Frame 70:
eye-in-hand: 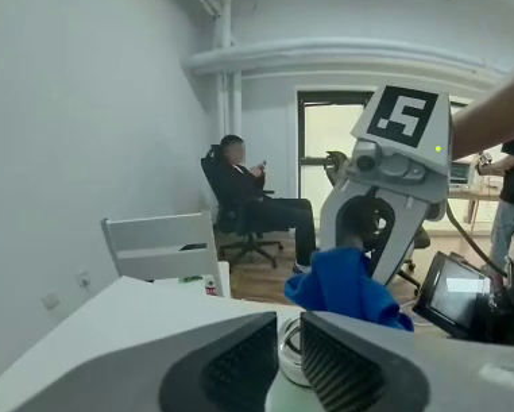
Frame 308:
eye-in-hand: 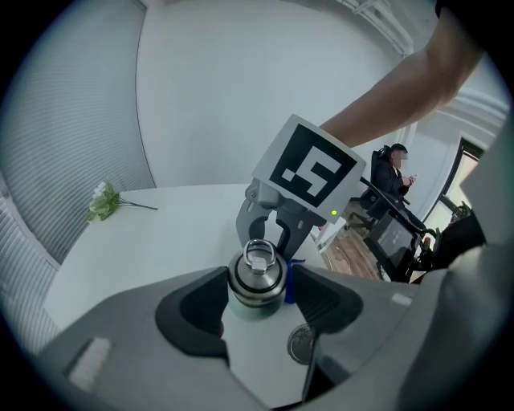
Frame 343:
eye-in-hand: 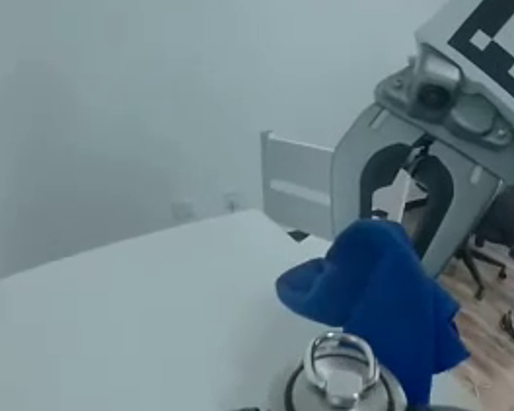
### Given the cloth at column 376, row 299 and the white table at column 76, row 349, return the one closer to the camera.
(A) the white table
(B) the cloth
B

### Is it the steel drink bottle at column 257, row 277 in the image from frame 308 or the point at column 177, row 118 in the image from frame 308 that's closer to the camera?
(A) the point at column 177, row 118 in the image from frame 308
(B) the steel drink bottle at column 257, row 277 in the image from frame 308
B

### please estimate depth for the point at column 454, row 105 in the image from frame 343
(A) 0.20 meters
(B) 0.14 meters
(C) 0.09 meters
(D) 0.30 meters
B

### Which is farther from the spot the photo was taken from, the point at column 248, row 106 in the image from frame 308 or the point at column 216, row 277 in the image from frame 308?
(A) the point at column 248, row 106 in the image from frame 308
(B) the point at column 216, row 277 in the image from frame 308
A

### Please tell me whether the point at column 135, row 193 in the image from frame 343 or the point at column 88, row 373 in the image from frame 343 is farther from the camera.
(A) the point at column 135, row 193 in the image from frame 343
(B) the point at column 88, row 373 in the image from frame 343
A

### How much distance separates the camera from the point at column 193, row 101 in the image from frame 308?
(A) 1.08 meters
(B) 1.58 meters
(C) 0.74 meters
C

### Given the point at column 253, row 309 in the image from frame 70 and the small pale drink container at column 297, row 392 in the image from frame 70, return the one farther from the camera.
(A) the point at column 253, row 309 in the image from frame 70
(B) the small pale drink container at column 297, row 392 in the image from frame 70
A

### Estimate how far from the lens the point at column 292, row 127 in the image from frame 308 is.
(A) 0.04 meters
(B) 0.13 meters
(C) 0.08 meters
C

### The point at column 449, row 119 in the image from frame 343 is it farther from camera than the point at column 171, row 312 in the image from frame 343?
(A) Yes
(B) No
B

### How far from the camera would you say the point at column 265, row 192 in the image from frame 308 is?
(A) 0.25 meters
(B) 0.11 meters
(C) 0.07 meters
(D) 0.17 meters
B

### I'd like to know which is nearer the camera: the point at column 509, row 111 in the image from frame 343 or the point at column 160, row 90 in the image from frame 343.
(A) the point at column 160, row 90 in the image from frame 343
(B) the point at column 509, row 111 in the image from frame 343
B

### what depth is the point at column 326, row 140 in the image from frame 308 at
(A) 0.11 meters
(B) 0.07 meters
B

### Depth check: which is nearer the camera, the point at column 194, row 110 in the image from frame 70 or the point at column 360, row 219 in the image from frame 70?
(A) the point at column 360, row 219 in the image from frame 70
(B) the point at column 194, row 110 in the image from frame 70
A

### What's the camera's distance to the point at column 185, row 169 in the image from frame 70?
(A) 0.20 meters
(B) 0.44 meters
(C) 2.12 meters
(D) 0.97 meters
C

